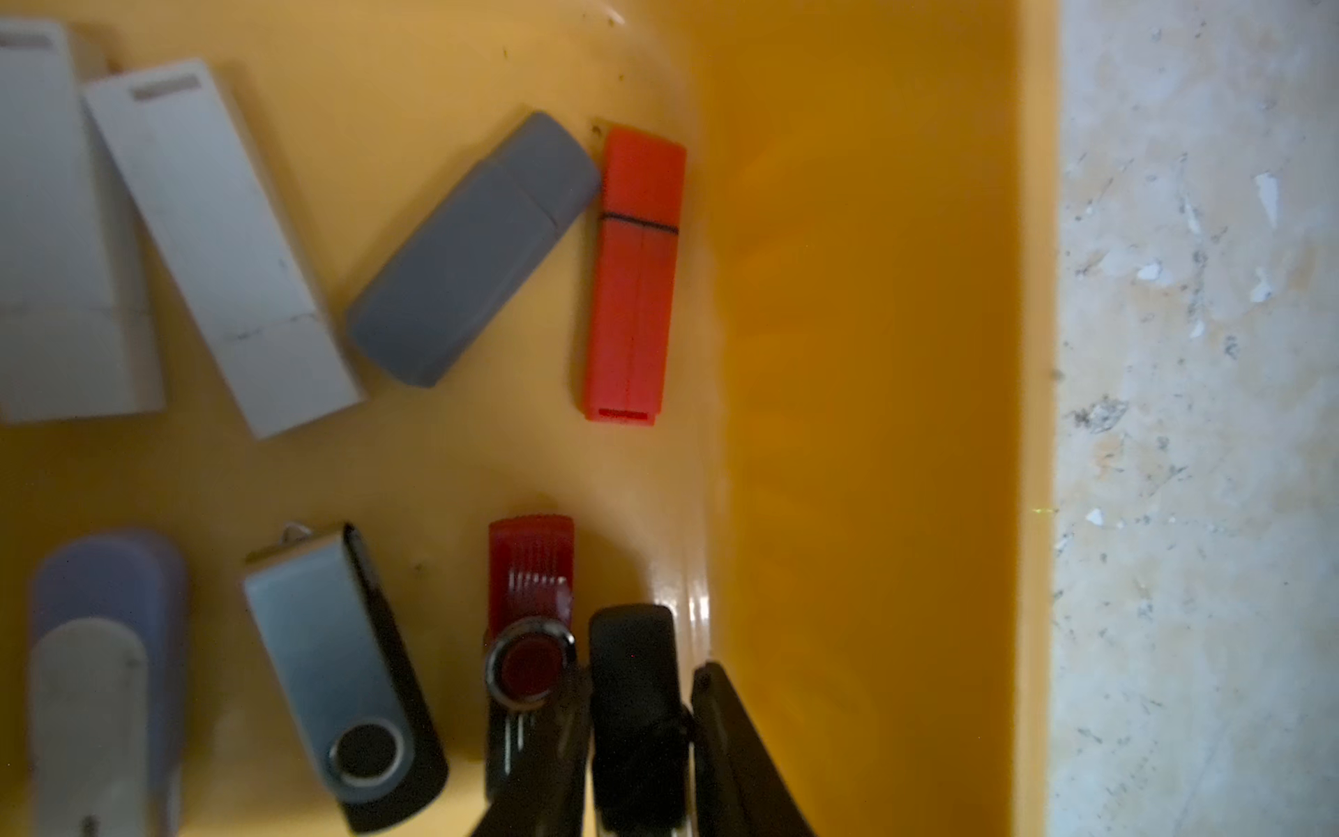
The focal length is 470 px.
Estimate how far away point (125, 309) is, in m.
0.077
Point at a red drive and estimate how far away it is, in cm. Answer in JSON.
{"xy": [644, 161], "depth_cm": 9.5}
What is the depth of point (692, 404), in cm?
10.8
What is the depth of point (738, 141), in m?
0.093
